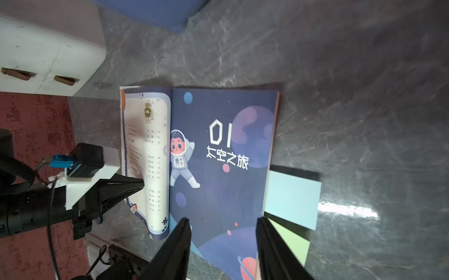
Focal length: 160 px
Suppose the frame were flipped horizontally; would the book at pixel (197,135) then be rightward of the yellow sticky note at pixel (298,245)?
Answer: yes
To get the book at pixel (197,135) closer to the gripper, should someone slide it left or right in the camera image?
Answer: right
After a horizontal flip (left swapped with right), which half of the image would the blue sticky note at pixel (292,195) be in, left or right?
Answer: left
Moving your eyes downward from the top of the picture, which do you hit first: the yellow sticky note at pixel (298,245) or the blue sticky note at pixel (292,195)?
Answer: the blue sticky note
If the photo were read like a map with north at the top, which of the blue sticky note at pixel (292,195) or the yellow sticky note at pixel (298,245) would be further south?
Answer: the yellow sticky note
